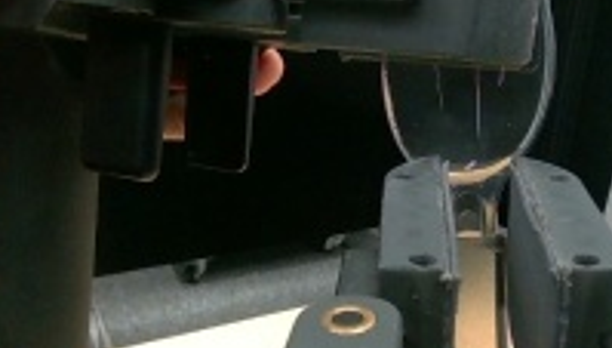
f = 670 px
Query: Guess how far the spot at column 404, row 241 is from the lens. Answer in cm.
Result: The depth is 7.9 centimetres.
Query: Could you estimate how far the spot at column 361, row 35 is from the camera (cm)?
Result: Estimated at 12.3 centimetres.
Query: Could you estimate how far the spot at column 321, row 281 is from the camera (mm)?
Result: 1807 millimetres, roughly.
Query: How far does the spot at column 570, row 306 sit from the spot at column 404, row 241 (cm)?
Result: Just about 2.0 centimetres.
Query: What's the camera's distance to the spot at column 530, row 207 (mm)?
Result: Roughly 84 millimetres.
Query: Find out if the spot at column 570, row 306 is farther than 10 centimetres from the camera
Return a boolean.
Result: false
